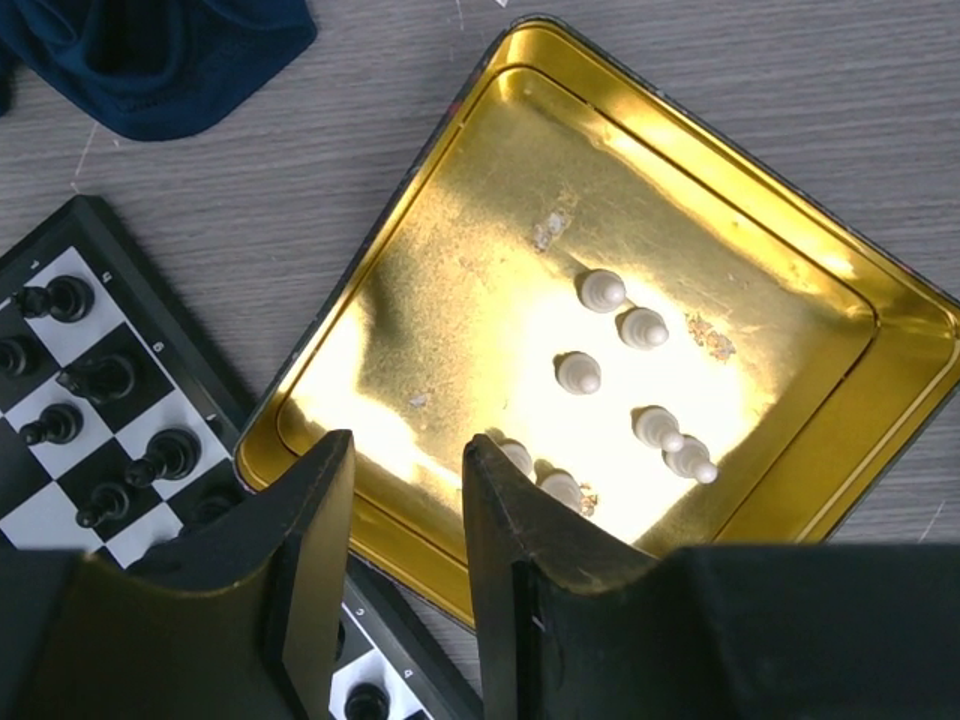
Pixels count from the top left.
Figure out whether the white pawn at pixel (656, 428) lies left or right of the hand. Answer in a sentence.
Measured against the claw, the white pawn at pixel (656, 428) lies right.

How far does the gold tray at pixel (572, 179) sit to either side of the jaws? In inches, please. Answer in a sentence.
Seen from the wrist camera, the gold tray at pixel (572, 179) is offset from the fingertips by 2.4 inches to the right.

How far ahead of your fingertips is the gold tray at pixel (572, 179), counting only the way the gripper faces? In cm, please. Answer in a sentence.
Depth-wise, along the approach, the gold tray at pixel (572, 179) lies in front of the fingers by 12.1 centimetres.

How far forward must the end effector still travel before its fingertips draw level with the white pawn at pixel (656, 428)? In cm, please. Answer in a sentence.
To be level with the white pawn at pixel (656, 428), the gripper must still advance 5.5 centimetres.

